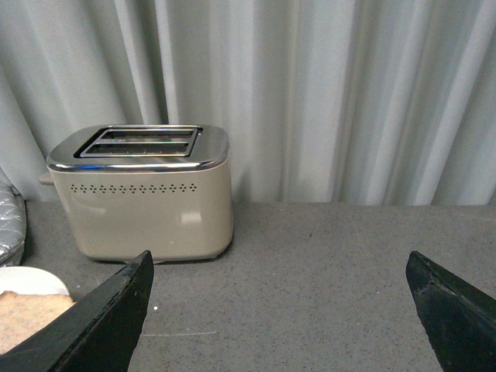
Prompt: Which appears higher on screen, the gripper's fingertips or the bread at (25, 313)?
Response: the gripper's fingertips

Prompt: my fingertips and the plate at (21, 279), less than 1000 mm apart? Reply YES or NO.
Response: YES

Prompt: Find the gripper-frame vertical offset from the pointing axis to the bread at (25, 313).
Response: down: 22.7 cm

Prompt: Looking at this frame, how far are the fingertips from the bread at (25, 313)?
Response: 38.0 cm

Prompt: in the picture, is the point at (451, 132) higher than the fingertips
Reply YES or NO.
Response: YES

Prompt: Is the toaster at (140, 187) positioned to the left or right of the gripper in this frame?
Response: left

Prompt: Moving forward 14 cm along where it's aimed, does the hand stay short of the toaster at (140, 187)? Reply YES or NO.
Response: YES

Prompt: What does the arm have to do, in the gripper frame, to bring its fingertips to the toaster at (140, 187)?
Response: left: 15.2 cm, down: 13.3 cm and forward: 27.9 cm

